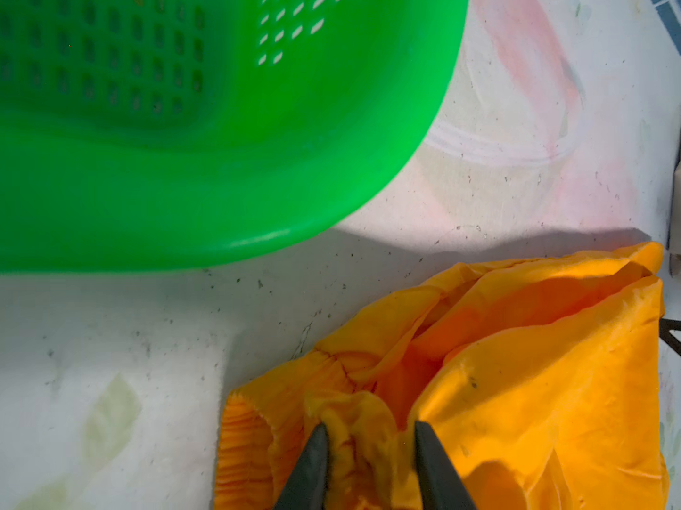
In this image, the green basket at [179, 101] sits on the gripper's left.
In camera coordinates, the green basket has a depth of 0.124 m.
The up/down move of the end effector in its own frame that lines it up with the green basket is 0.082 m up.
